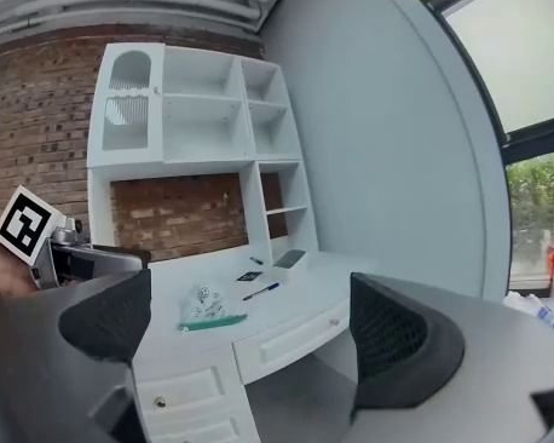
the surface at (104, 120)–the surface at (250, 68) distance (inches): 33.8
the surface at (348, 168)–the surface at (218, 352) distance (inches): 35.5
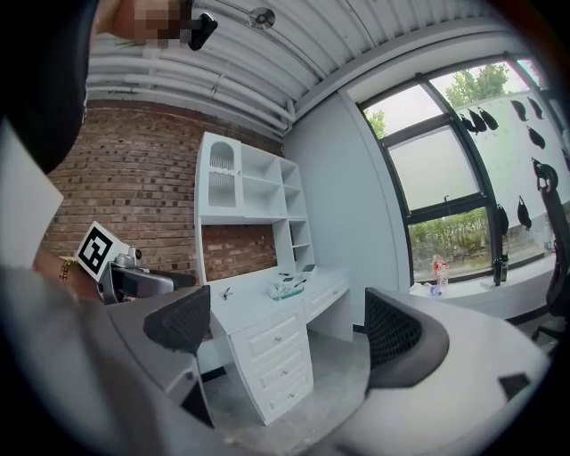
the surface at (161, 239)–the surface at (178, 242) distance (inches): 5.0
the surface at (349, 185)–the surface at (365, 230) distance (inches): 17.5
